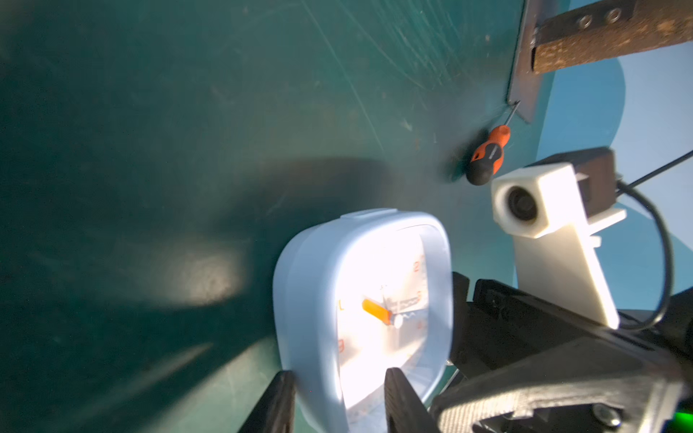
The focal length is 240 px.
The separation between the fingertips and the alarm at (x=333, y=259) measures 1.7in.
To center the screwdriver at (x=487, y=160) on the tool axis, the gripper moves 5.2in to the right and 1.7in up.
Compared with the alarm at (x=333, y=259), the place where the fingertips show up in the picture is lower.
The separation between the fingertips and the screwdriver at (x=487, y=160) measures 8.4in.
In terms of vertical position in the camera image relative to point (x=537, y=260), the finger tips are further down.
